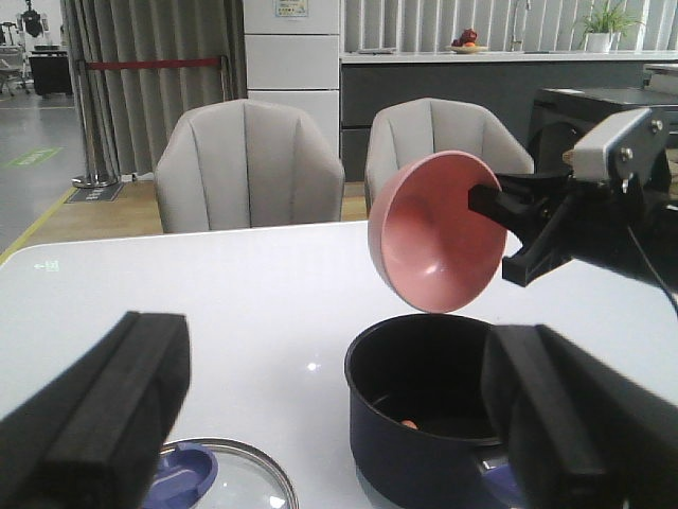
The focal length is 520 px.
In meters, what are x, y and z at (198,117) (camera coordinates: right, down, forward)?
(-0.365, -0.293, 1.346)

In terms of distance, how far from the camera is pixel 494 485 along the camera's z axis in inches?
12.91

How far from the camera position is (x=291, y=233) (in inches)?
36.93

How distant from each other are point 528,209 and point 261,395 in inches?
12.45

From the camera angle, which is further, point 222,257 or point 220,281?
point 222,257

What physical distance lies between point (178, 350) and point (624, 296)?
0.754m

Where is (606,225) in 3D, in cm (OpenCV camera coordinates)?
(17.7, -0.4, 34.8)

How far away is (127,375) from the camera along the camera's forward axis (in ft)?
0.301

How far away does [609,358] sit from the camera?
1.917 ft

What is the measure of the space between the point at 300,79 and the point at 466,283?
287.9cm

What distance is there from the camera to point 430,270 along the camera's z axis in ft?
1.479

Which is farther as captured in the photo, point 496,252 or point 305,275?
point 305,275

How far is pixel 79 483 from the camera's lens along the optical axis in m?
0.075

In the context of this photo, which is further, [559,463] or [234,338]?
[234,338]

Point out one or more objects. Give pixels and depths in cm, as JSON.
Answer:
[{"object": "lid", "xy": [228, 478], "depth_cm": 43.0}]

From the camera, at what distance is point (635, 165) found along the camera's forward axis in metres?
0.329

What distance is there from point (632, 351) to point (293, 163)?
961 millimetres

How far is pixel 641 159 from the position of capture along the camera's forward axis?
332 mm
